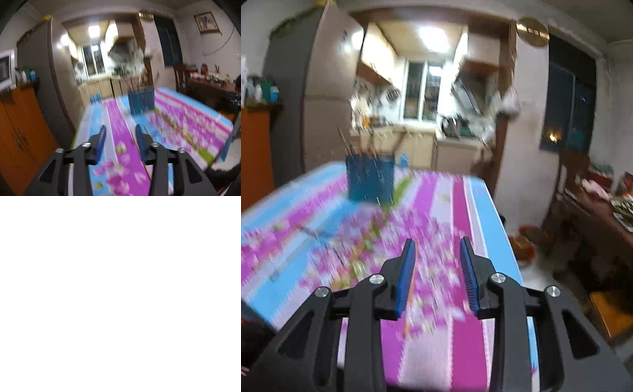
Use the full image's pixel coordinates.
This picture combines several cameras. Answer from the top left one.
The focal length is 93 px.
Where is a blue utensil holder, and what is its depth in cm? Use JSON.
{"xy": [140, 101], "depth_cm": 48.2}
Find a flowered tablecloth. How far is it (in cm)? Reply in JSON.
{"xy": [188, 120], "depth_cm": 35.3}
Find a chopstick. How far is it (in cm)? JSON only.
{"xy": [147, 170], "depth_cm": 20.7}
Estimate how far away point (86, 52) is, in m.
3.135
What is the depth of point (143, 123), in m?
0.430
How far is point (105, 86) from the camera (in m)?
3.198
